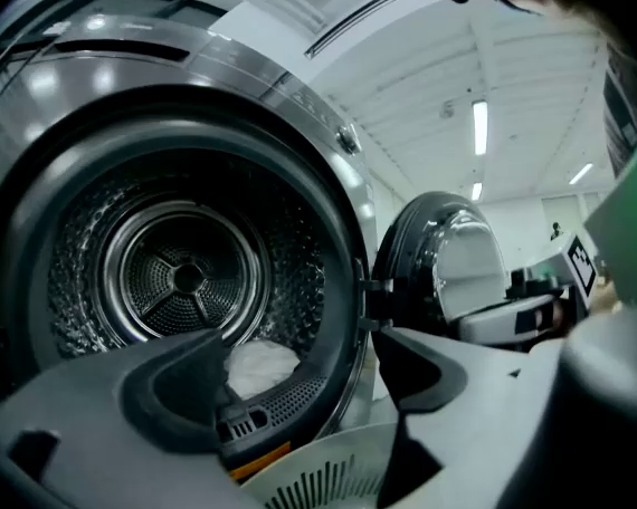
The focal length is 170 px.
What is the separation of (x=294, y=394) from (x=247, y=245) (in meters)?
0.50

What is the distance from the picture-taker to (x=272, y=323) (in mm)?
555

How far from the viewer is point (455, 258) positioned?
10.81 inches

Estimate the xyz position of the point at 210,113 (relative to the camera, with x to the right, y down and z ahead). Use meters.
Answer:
(-0.101, -0.137, 0.113)

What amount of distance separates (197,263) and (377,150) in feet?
10.28

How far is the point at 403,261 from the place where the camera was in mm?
266

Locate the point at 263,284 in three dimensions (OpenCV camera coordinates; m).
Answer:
(-0.208, 0.114, 0.611)

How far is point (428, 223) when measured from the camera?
0.930 ft

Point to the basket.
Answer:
(314, 485)

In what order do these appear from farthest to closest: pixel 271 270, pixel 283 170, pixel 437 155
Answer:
1. pixel 437 155
2. pixel 271 270
3. pixel 283 170

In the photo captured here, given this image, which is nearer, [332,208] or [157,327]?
[332,208]

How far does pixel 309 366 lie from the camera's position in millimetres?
267

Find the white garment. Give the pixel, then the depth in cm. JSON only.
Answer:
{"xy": [260, 364], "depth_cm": 28.1}

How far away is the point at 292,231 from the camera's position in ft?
1.62

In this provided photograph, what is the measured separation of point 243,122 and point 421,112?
9.403 ft

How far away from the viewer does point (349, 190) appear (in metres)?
0.26

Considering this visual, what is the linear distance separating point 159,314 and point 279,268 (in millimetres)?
430

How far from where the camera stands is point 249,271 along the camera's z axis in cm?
59.6
